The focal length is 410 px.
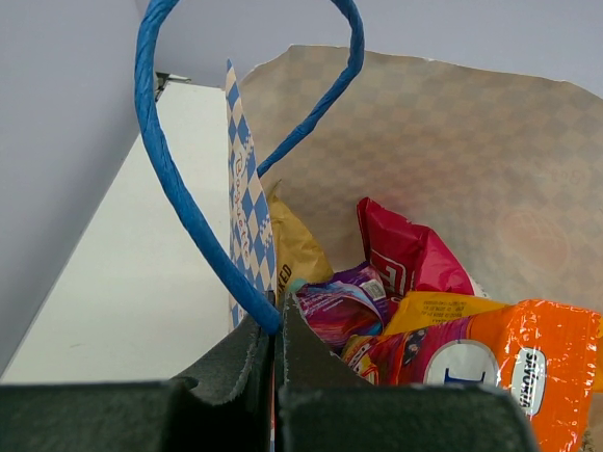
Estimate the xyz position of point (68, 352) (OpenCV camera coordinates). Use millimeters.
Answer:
(-224, 122, 385)

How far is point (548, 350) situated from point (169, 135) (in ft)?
1.748

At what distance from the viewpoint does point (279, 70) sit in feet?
0.753

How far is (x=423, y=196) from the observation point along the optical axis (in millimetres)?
333

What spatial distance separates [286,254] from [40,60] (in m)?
0.330

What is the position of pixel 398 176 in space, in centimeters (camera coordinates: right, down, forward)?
(7.5, -3.9, 31.4)

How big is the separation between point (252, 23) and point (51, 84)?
28.3cm

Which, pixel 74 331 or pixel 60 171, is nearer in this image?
pixel 74 331

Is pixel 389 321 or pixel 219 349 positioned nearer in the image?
pixel 219 349

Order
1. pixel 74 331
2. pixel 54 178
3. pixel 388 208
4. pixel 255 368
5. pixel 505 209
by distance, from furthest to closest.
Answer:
1. pixel 54 178
2. pixel 74 331
3. pixel 388 208
4. pixel 505 209
5. pixel 255 368

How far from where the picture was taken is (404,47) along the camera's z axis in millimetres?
569

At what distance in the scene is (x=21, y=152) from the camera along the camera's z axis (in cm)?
39.8

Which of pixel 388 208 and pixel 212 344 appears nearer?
pixel 388 208

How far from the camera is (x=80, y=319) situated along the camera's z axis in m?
0.406

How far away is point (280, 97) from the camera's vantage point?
24.4 centimetres

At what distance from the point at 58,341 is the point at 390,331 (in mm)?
323

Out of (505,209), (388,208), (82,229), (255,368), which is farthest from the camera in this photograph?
(82,229)

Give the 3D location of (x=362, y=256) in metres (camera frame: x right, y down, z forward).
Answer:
(0.057, 0.028, 0.382)

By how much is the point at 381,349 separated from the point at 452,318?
0.054m

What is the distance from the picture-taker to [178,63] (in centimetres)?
64.7

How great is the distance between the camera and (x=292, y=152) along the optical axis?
289 mm

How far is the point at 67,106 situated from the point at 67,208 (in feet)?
0.386

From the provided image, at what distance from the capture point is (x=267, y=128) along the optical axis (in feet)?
0.847
